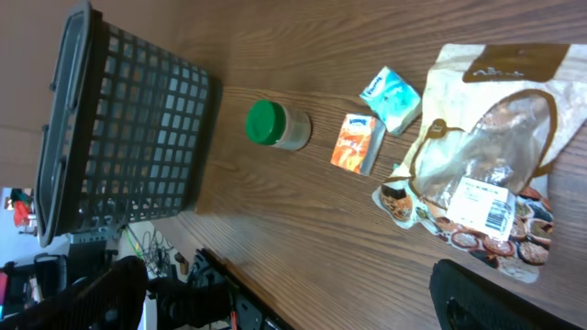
the green-lidded container at pixel (278, 125) lateral side: left
fingertip plane to the green-lidded container at pixel (278, 125): 33.7 centimetres
